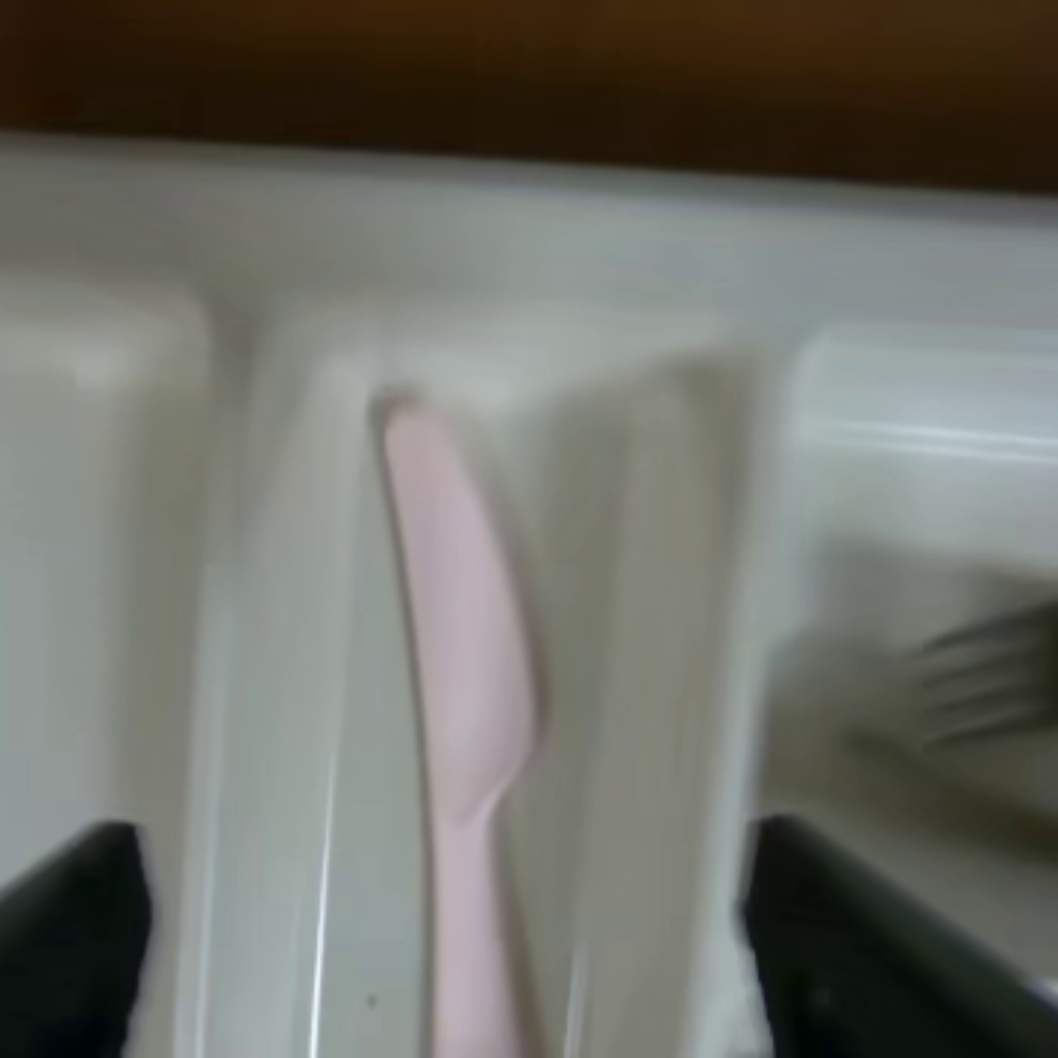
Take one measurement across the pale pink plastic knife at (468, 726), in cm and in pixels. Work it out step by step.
Physical size ~ 2.2 cm
Edge pixels: (423, 730), (532, 721)
Apparent size = sqrt((532 - 423)**2 + (730 - 721)**2) = 109 px
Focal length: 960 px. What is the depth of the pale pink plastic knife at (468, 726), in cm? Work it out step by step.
Depth = focal length * physical size / apparent size = 960 * 2.2 / 109 = 19.4 cm
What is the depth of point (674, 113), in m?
0.19
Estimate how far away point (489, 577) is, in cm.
19.1
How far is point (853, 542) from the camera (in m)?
0.18
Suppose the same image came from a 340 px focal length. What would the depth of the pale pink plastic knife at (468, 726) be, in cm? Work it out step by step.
Depth = focal length * physical size / apparent size = 340 * 2.2 / 109 = 6.9 cm
